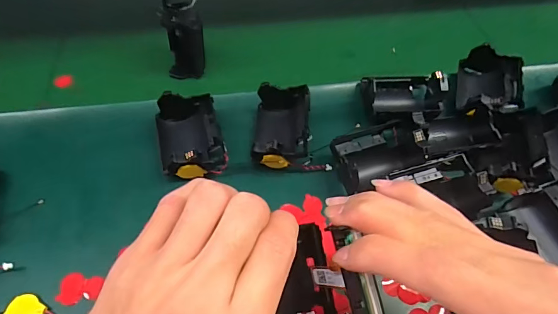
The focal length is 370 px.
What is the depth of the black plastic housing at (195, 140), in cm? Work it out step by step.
Edges: (191, 97), (191, 179)
Physical size: about 7.1 cm
Apparent size = 179 - 97 = 82 px
Distance from the camera = focal length * physical size / apparent size = 370 * 7.1 / 82 = 32.0 cm
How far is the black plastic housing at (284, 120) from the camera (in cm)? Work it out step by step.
Edges: (275, 85), (275, 168)
Physical size: about 7.3 cm
Apparent size = 168 - 85 = 83 px
Distance from the camera = focal length * physical size / apparent size = 370 * 7.3 / 83 = 32.5 cm
